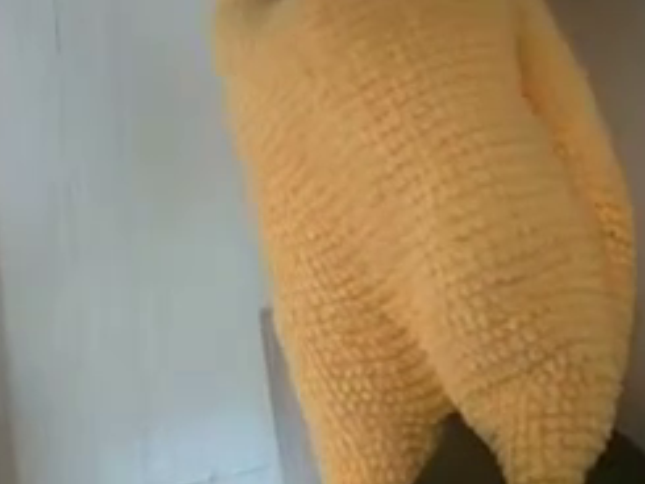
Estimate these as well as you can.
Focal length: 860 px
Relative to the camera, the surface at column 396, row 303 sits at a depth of 95 millimetres.
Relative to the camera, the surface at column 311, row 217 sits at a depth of 102 millimetres.
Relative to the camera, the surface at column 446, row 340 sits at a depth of 89 millimetres.
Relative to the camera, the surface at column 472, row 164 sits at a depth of 89 millimetres.
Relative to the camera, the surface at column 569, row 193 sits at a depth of 88 millimetres.
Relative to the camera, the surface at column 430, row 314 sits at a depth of 90 millimetres.
